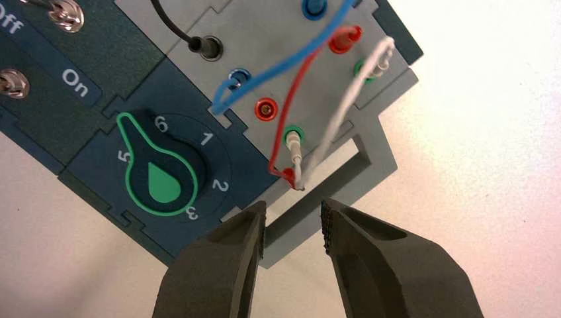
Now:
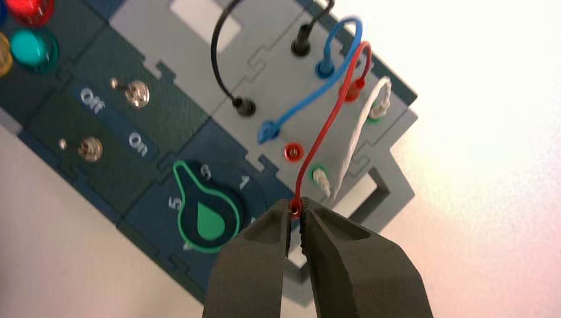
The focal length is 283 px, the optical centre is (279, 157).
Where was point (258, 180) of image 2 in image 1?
[224, 138]
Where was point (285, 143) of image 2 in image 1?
[257, 97]
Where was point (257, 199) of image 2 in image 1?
[221, 160]
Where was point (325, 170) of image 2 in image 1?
[301, 134]
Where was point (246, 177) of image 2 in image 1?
[209, 134]
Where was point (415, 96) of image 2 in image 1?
[419, 54]
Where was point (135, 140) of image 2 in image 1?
[70, 75]
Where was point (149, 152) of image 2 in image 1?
[90, 92]
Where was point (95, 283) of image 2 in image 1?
[54, 220]
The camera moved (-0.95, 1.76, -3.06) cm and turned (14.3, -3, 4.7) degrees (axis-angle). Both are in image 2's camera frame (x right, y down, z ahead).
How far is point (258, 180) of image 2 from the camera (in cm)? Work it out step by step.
Same point in image 1: (224, 138)
Lens distortion: small
Corrected for the turn = (224, 138) rotated by (-14.3, 3, -4.7) degrees = (240, 213)
Disparity in y = 213 - 180 = 33 px
Pixels from centre = 213 - 157 = 56 px
Depth = (focal length × move down - pixels from centre × move ahead) / disparity = (283 × 1.76 - 56 × (-3.06)) / 33 = (498.08 - (-171.36)) / 33 = 669.44 / 33 = 20.3 cm
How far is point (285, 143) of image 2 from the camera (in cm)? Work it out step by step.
Same point in image 1: (257, 97)
Lens distortion: small
Corrected for the turn = (257, 97) rotated by (-14.3, 3, -4.7) degrees = (270, 170)
Disparity in y = 170 - 143 = 27 px
Pixels from centre = 170 - 157 = 13 px
Depth = (focal length × move down - pixels from centre × move ahead) / disparity = (283 × 1.76 - 13 × (-3.06)) / 27 = (498.08 - (-39.78)) / 27 = 537.86 / 27 = 19.9 cm
